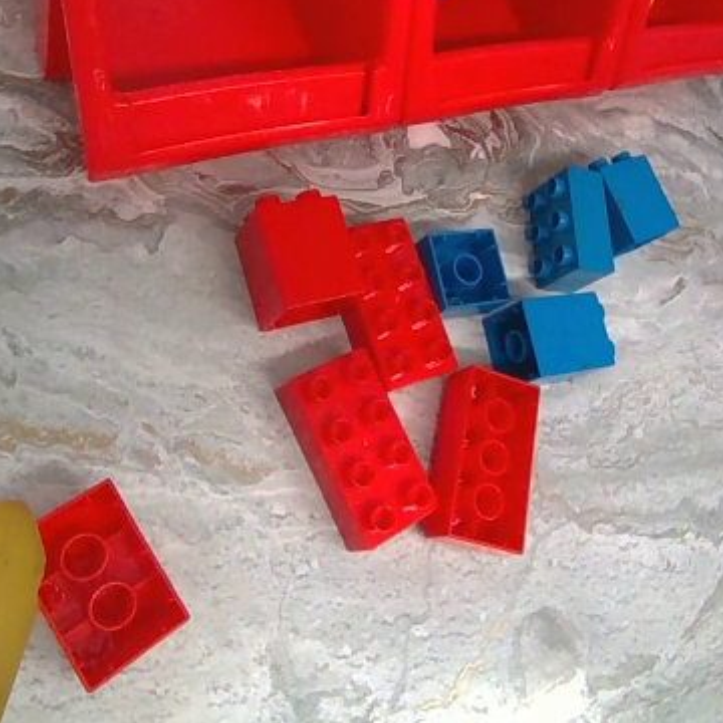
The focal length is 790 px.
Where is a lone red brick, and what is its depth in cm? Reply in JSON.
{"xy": [109, 581], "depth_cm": 22.5}
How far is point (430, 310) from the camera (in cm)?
30.3
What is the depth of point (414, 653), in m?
0.28
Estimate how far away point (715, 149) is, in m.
0.45
